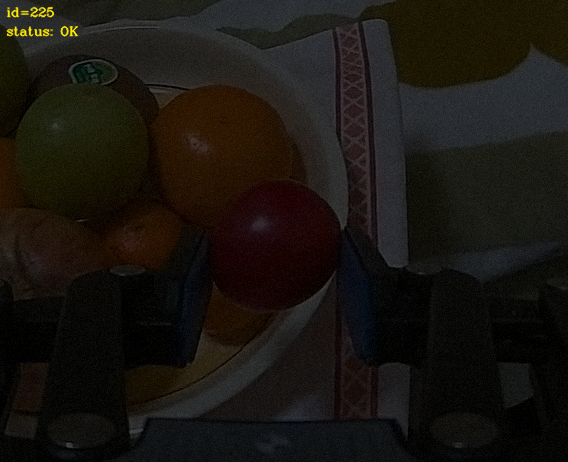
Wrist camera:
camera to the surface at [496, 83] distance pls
43.0 cm
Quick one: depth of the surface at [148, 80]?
31.5 cm
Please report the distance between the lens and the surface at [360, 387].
23.8 cm
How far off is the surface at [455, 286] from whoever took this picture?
9.8 cm
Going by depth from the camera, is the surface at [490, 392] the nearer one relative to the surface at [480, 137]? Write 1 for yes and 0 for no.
1
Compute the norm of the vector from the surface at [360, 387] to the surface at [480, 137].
24.9 cm
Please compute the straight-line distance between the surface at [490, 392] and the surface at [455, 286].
3.0 cm
